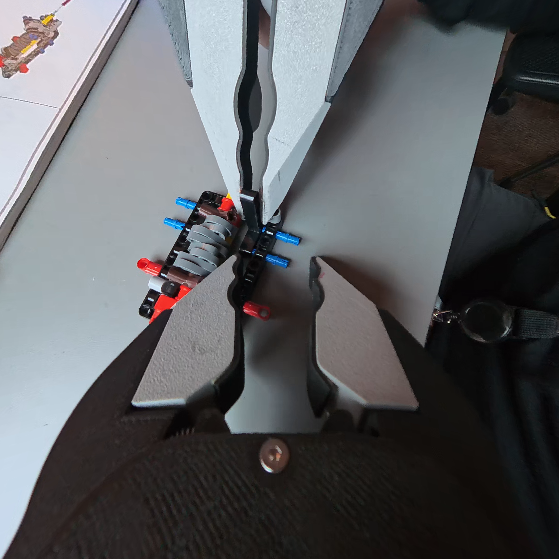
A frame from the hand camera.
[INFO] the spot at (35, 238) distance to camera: 169 mm
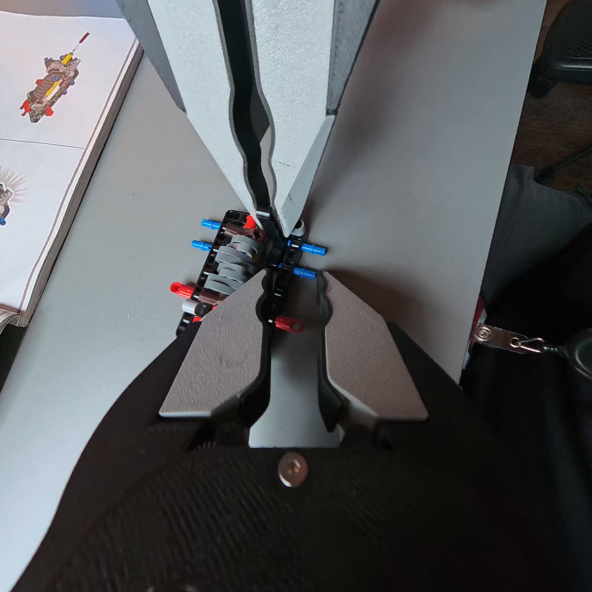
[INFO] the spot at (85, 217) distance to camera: 187 mm
